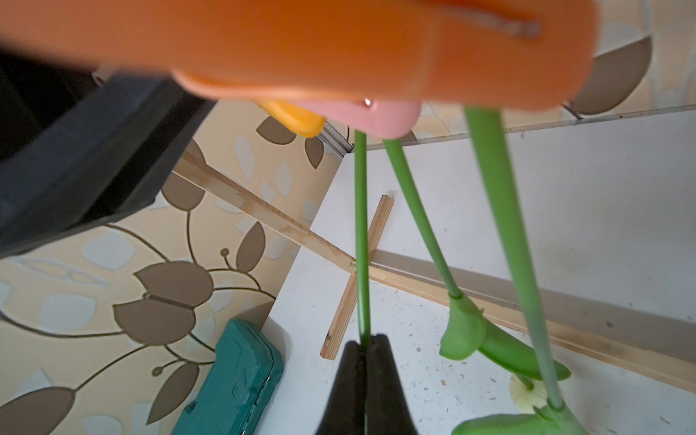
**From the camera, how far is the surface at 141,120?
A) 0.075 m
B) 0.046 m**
A)

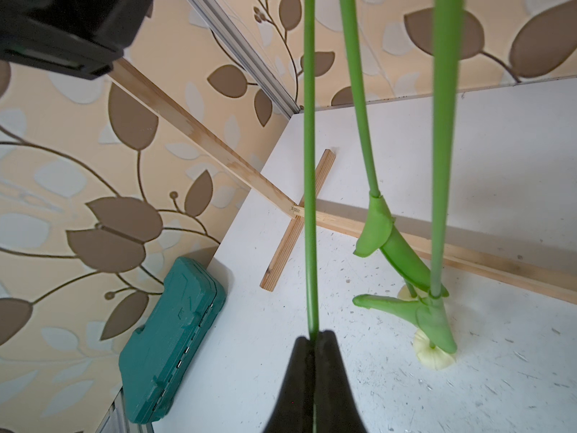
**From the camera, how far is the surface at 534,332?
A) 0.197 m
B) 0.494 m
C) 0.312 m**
A)

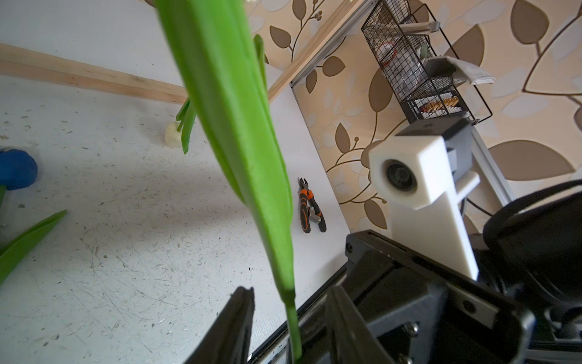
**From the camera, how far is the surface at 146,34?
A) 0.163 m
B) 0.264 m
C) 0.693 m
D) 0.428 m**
D)

